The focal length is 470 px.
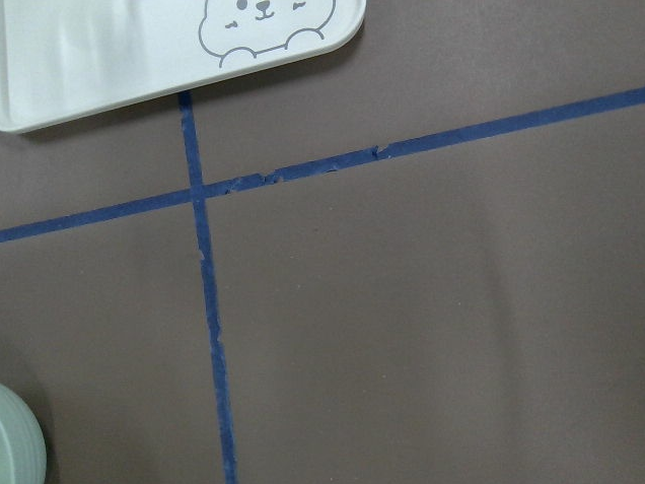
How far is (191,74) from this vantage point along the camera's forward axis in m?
0.346

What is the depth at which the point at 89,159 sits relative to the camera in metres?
0.359

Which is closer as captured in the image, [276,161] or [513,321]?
[513,321]

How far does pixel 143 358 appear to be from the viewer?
0.333 meters

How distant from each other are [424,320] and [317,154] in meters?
0.132

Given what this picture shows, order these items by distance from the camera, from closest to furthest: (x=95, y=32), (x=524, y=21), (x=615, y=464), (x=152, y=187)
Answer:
1. (x=615, y=464)
2. (x=524, y=21)
3. (x=152, y=187)
4. (x=95, y=32)

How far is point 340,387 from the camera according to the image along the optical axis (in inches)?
11.98

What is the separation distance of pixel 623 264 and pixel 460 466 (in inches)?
6.13

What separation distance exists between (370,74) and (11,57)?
297 millimetres

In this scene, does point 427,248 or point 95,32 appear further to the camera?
point 95,32

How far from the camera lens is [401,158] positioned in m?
0.311

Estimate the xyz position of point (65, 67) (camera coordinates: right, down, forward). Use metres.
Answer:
(-0.204, -0.138, 0.370)

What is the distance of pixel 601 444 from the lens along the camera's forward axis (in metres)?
0.271

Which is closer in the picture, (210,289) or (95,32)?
(210,289)

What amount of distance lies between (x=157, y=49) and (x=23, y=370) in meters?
0.263

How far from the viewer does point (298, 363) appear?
12.25 inches

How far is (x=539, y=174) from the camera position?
29.3 cm

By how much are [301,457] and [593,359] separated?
7.46 inches

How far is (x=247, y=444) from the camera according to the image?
0.312 m

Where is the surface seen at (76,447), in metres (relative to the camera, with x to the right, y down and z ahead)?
(-0.177, 0.148, 0.336)

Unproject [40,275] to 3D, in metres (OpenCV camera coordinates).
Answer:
(-0.215, 0.026, 0.357)

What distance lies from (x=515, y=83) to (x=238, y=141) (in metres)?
0.190

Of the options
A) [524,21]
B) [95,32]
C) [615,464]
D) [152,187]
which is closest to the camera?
[615,464]
